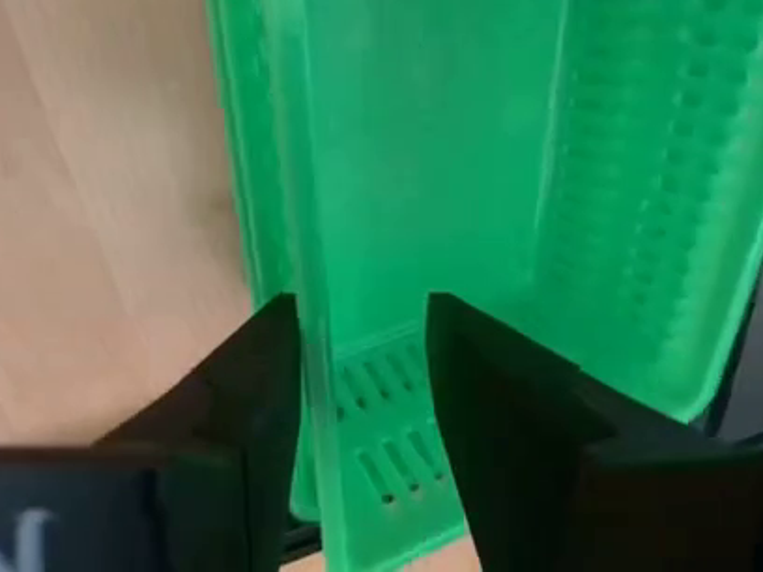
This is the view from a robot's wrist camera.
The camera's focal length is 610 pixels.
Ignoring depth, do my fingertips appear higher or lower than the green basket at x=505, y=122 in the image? Lower.
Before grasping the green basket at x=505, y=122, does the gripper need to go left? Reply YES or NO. NO.
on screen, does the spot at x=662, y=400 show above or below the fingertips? Below.
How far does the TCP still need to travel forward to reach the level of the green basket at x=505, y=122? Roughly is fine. Around 11 cm.
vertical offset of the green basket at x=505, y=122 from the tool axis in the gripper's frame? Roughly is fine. 2 cm up.
